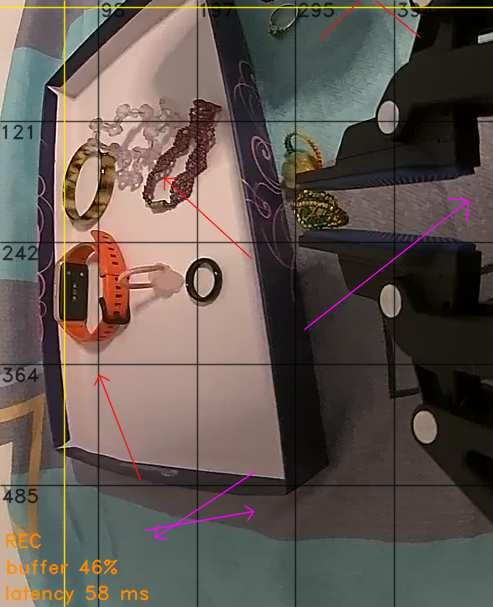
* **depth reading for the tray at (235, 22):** 19.0 cm
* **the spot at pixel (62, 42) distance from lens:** 36.4 cm
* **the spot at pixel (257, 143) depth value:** 17.3 cm
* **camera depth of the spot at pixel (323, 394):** 17.0 cm
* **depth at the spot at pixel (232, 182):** 19.9 cm
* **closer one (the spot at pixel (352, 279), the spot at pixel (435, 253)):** The spot at pixel (435, 253)
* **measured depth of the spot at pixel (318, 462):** 16.2 cm
